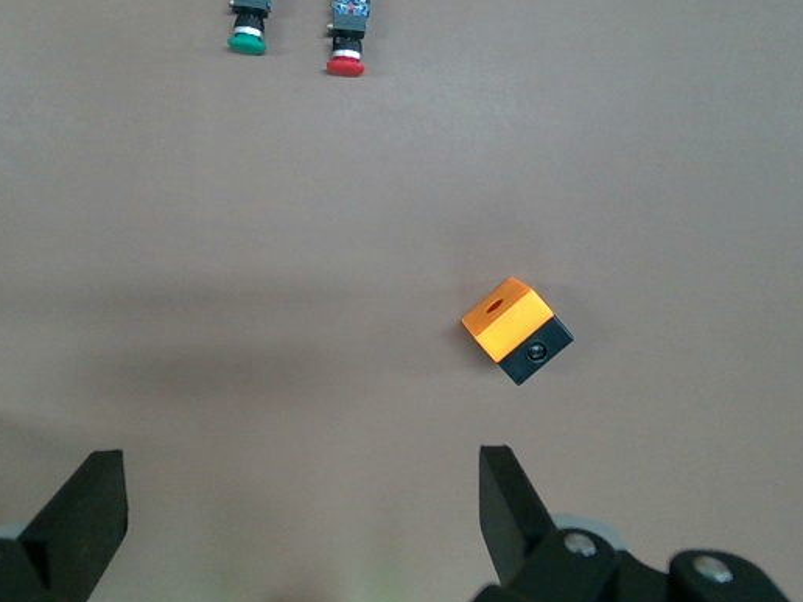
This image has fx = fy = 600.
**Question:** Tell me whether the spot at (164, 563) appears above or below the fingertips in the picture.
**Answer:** Below

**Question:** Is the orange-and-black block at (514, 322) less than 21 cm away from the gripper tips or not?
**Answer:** No

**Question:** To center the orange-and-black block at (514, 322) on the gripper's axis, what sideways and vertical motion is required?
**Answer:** 17.8 cm right; 6.7 cm down

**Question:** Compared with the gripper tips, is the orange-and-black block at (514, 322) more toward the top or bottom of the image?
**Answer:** Top

